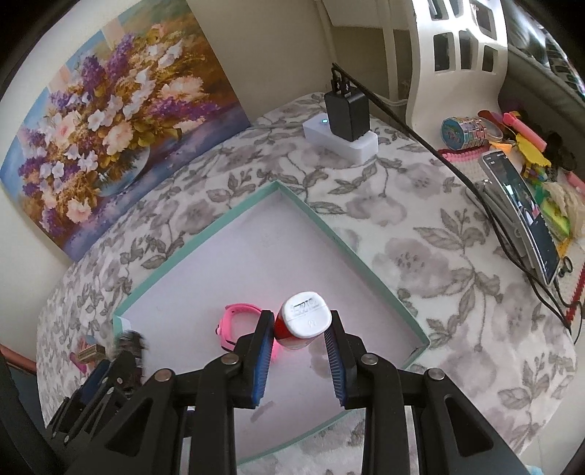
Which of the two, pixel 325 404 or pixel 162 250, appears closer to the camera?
pixel 325 404

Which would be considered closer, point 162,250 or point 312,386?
point 312,386

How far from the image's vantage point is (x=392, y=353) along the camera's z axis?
0.166m

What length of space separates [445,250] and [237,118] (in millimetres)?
422

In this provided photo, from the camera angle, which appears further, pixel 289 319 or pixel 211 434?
pixel 289 319

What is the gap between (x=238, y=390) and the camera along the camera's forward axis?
0.212 feet

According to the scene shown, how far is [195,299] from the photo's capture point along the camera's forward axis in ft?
0.782

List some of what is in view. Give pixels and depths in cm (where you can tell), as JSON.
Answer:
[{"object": "phone", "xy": [519, 216]}, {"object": "black adapter", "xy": [344, 135], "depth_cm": 25.9}, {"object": "white cap", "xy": [305, 319], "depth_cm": 9.1}, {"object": "pink wristband", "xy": [237, 325], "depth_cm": 21.2}]

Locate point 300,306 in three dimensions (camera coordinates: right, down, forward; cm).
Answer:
(0.2, 2.1, 9.4)

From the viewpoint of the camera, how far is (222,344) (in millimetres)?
186

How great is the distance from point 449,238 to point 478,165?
0.578 ft

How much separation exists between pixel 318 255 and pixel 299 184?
110 millimetres

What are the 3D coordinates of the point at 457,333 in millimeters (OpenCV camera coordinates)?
(145, 69, 157)

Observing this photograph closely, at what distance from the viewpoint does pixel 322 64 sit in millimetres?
397

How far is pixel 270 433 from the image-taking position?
156mm

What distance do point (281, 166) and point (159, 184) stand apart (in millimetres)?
282

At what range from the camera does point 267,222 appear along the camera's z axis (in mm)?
261

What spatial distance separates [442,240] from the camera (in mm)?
200
